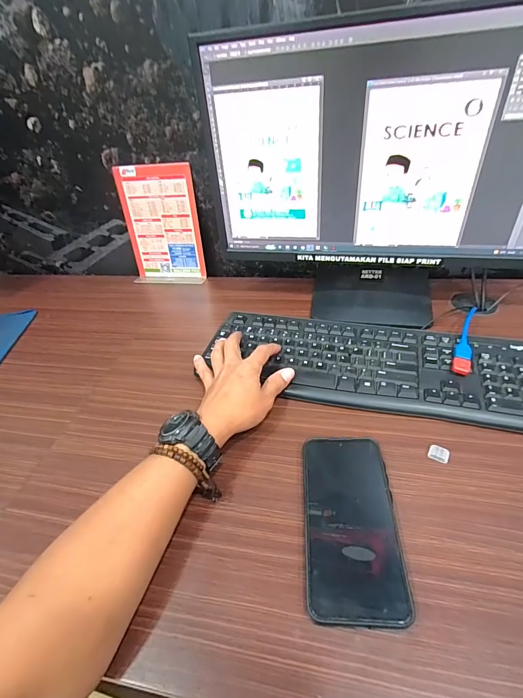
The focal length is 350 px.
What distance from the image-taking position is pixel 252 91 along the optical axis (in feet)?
1.471

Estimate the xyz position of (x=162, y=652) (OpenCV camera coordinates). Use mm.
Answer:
(-75, 229, 263)

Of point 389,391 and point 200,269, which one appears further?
point 200,269

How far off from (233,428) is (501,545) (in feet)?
0.850

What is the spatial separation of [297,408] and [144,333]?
0.298 metres

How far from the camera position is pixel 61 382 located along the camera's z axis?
20.12 inches

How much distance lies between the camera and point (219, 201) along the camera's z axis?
0.543m

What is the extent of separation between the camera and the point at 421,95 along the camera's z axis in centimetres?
40.9

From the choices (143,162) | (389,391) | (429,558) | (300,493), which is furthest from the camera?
(143,162)

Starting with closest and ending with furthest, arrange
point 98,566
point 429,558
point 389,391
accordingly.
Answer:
point 98,566
point 429,558
point 389,391

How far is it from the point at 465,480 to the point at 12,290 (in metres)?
0.889

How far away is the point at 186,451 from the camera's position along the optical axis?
1.063 feet

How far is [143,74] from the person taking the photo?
1.792 ft

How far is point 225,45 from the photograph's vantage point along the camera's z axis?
42.6 cm

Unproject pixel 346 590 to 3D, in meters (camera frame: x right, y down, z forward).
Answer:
(0.066, 0.189, 0.272)

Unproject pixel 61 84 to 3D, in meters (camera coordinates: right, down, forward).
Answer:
(-0.332, -0.438, 0.576)

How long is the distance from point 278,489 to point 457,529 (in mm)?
165

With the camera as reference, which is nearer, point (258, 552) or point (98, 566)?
point (98, 566)

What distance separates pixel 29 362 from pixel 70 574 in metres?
0.414

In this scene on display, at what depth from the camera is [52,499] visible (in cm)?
37.5

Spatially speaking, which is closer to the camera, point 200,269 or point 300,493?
point 300,493

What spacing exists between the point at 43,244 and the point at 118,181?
295 millimetres

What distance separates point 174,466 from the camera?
32.0 cm
